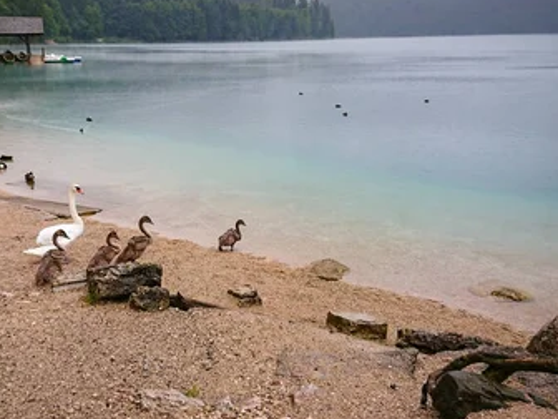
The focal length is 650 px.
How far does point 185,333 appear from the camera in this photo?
7048mm

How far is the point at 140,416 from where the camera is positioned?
523cm

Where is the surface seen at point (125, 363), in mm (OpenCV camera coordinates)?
(-1500, 1501, 6197)

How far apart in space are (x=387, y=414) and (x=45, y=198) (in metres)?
13.4

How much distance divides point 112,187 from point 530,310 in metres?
12.2

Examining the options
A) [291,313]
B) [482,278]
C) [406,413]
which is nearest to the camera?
[406,413]

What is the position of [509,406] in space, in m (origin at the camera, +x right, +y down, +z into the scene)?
(1.76, 1.52, 5.19)

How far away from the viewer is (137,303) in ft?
25.1

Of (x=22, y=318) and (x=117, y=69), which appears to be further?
(x=117, y=69)

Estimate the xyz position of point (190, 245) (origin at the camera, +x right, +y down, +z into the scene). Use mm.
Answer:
(-1792, 720, 12908)

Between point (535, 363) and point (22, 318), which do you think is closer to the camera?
point (535, 363)

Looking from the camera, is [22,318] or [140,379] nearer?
[140,379]

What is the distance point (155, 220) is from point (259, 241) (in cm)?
290

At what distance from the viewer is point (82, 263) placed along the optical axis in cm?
1048

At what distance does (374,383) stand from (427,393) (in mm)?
687

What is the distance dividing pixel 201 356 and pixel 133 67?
250 feet

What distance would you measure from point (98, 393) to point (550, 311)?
801 centimetres

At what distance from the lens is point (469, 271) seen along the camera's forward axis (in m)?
12.9

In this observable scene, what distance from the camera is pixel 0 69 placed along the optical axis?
67.9 m

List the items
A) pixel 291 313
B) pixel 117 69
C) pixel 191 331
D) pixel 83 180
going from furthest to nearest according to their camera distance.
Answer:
pixel 117 69, pixel 83 180, pixel 291 313, pixel 191 331

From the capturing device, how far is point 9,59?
7395 centimetres

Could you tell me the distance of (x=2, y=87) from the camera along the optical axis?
48.6m
